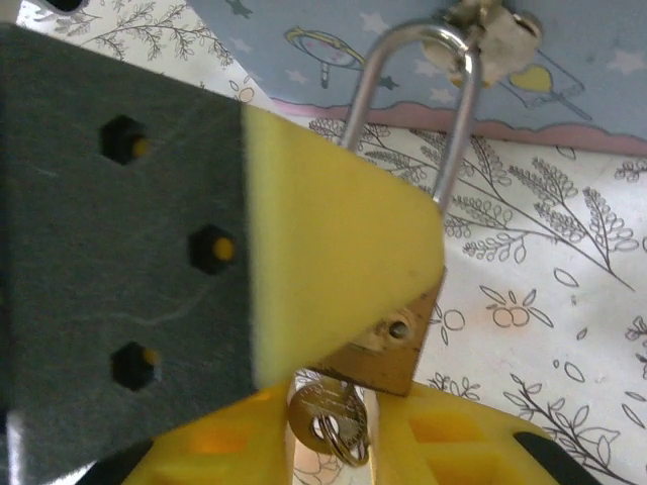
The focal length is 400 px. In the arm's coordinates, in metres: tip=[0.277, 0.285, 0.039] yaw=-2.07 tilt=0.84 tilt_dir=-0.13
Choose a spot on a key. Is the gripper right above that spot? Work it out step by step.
Key: pixel (326, 416)
Going straight down, the gripper lands at: (331, 392)
Gap right in the picture ≈ 0.002 m
Gap up in the picture ≈ -0.004 m
Picture right, in the arm's axes = (cos(yaw), sin(yaw)) = (cos(-2.07), sin(-2.07)) = (-0.479, -0.878)
Picture up, in the arm's axes = (-sin(yaw), cos(yaw)) = (0.878, -0.479)
Move = gap right × picture right + gap up × picture up = 0.002 × (-0.479, -0.878) + (-0.004) × (0.878, -0.479) = (-0.004, 0.000) m
Target = tip + move = (0.277, 0.285) + (-0.004, 0.000) = (0.273, 0.285) m
Length of the move = √((-0.004)² + 0.000²) = 0.004 m
Lined up (within 0.02 m)? 0.004 < 0.02, so yes
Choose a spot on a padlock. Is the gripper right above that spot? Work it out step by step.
Padlock: pixel (389, 349)
Going straight down, the gripper lands at: (331, 392)
Gap right in the picture ≈ 0.020 m
Gap up in the picture ≈ 0.007 m
Picture right, in the arm's axes = (cos(yaw), sin(yaw)) = (cos(-2.07), sin(-2.07)) = (-0.479, -0.878)
Picture up, in the arm's axes = (-sin(yaw), cos(yaw)) = (0.878, -0.479)
Move = gap right × picture right + gap up × picture up = 0.020 × (-0.479, -0.878) + 0.007 × (0.878, -0.479) = (-0.003, -0.021) m
Target = tip + move = (0.277, 0.285) + (-0.003, -0.021) = (0.274, 0.264) m
Length of the move = √((-0.003)² + (-0.021)²) = 0.021 m
Lined up (within 0.02 m)? 0.021 ≥ 0.02, so no
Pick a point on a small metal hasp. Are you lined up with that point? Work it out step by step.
Small metal hasp: pixel (485, 25)
Going straight down, the gripper lands at: (331, 392)
Gap right in the picture ≈ 0.045 m
Gap up in the picture ≈ 0.068 m
Picture right, in the arm's axes = (cos(yaw), sin(yaw)) = (cos(-2.07), sin(-2.07)) = (-0.479, -0.878)
Picture up, in the arm's axes = (-sin(yaw), cos(yaw)) = (0.878, -0.479)
Move = gap right × picture right + gap up × picture up = 0.045 × (-0.479, -0.878) + 0.068 × (0.878, -0.479) = (0.038, -0.072) m
Target = tip + move = (0.277, 0.285) + (0.038, -0.072) = (0.315, 0.213) m
Length of the move = √(0.038² + (-0.072)²) = 0.081 m
Lined up (within 0.02 m)? 0.081 ≥ 0.02, so no
